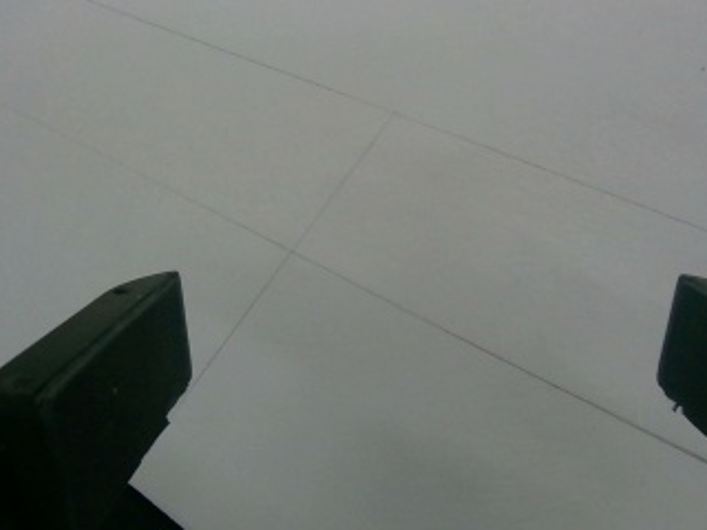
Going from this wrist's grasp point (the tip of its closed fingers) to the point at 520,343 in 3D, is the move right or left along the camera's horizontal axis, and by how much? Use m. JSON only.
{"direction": "right", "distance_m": 0.051}

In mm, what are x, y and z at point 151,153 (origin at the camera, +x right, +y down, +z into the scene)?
(-105, -58, 255)

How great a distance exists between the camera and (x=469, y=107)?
0.24 meters

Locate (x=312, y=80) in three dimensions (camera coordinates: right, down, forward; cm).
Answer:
(-2.2, -10.1, 26.5)

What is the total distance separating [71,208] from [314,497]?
0.18 metres

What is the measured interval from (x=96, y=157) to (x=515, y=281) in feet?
0.72

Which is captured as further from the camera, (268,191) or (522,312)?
(268,191)

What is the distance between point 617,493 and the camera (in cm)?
15.7

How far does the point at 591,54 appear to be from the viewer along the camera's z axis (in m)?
0.25

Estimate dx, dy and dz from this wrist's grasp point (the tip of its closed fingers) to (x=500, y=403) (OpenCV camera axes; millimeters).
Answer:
(40, 43, 64)

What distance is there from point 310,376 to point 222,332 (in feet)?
0.14

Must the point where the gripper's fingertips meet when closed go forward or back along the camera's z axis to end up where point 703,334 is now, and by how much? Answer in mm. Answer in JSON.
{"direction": "back", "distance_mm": 32}

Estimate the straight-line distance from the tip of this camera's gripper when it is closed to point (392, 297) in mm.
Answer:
89

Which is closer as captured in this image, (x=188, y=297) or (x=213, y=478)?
(x=213, y=478)

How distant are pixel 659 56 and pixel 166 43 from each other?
0.28 metres

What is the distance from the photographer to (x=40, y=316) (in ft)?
0.71

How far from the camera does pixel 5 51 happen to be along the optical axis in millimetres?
309

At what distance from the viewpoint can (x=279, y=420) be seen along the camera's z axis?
184 mm

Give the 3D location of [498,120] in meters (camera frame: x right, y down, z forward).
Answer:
(0.072, -0.072, 0.236)

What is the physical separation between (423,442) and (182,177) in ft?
0.56

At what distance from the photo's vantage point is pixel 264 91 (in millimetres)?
265

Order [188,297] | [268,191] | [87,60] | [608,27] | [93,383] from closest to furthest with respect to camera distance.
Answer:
1. [93,383]
2. [188,297]
3. [268,191]
4. [608,27]
5. [87,60]

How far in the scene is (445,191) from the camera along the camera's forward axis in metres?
0.22

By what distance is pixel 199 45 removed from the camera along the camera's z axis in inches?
11.43

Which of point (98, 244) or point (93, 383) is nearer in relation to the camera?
point (93, 383)

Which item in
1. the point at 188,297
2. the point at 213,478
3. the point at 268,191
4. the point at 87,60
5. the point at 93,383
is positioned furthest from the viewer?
the point at 87,60

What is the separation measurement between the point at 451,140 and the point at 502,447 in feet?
0.47
